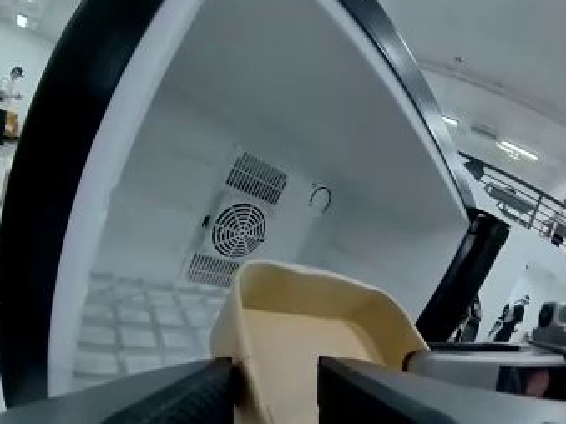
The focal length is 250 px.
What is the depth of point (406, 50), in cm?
11.0
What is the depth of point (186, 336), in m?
0.220
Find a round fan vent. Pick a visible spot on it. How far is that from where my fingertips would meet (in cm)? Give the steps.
Where the fingertips would meet: pixel (292, 351), depth ≈ 11.0 cm
Round fan vent: pixel (241, 226), depth ≈ 33.5 cm
Forward = object depth − fingertip depth = 33.5 − 11.0 = 22.5 cm
Right of the fingertips ≈ -5.3 cm
Down from the fingertips ≈ -6.6 cm
Distance = √(forward² + right² + down²) = √(22.5² + (-5.3)² + (-6.6)²) = 24.0 cm
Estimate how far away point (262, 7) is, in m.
0.087
